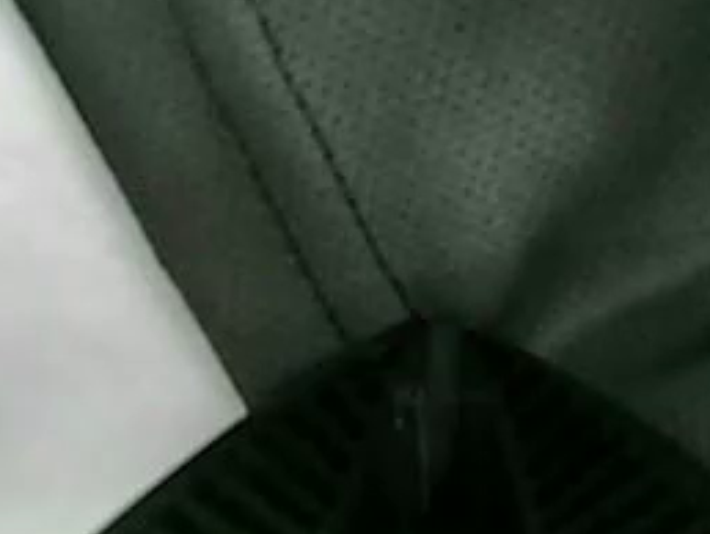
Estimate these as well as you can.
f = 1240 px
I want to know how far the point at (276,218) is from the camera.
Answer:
0.122 m
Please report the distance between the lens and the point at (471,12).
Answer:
0.112 m
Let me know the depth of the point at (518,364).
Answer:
0.116 m
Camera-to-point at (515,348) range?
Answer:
0.119 m
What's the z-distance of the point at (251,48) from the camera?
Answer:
0.115 m
